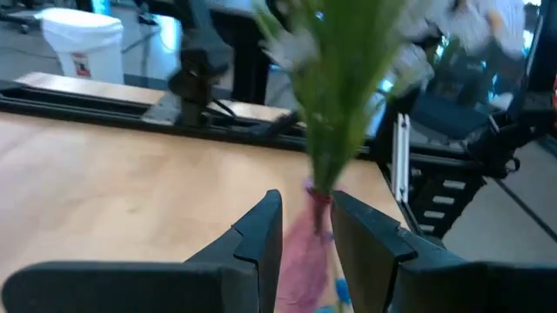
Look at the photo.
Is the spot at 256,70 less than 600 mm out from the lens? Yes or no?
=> no
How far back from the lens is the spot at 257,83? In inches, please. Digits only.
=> 42.3
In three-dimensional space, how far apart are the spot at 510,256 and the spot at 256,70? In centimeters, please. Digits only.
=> 153.5
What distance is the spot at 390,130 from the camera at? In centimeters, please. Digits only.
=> 51.9
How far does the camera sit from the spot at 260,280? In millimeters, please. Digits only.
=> 63
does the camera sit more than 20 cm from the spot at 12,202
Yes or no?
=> yes
